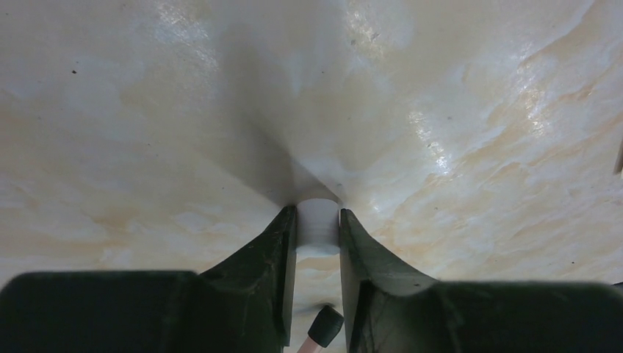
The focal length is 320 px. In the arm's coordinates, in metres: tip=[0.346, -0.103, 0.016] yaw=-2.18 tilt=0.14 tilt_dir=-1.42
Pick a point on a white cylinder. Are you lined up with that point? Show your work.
White cylinder: pixel (317, 209)
Going straight down, the gripper lands at: (316, 217)
Error right in the picture ≈ 0.000 m
Error up in the picture ≈ 0.012 m
Picture right, in the arm's axes = (cos(yaw), sin(yaw)) = (cos(-2.18), sin(-2.18)) = (-0.572, -0.820)
Picture up, in the arm's axes = (-sin(yaw), cos(yaw)) = (0.820, -0.572)
Move = error right × picture right + error up × picture up = 0.000 × (-0.572, -0.820) + 0.012 × (0.820, -0.572) = (0.010, -0.007) m
Target = tip + move = (0.346, -0.103) + (0.010, -0.007) = (0.356, -0.110) m
Distance to move = √(0.010² + (-0.007)²) = 0.012 m
Lined up (within 0.02 m)? 0.012 < 0.02, so yes
